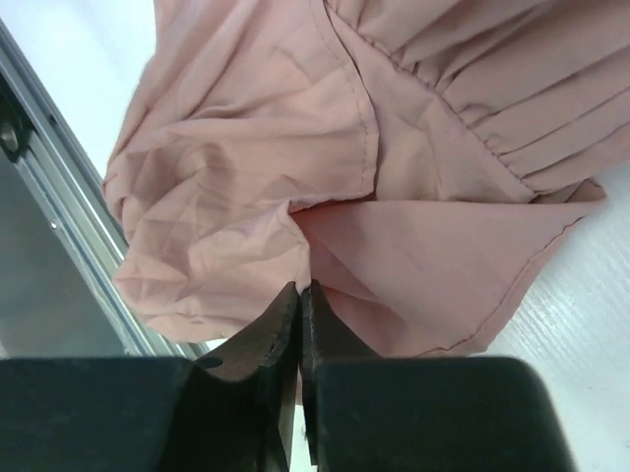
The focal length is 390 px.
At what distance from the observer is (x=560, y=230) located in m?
0.14

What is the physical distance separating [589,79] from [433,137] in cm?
4.8

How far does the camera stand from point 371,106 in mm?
143

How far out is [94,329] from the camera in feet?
1.43

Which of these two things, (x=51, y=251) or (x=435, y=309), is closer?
(x=435, y=309)

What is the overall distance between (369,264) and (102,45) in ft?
0.91

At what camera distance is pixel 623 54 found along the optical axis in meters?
0.11

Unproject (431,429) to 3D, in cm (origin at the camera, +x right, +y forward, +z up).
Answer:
(0.9, 2.8, -1.5)

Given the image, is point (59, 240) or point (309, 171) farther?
point (59, 240)

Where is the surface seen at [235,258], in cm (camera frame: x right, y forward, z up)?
(-3.5, 17.1, -1.1)

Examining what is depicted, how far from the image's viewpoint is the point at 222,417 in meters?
0.04

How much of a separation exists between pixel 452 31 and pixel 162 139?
0.12 m

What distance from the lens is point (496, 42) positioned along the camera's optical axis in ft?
0.38

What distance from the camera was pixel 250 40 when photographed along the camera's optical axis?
155 mm

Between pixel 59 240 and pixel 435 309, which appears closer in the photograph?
pixel 435 309

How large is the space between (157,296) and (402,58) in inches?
6.00

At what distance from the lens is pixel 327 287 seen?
16.8 cm
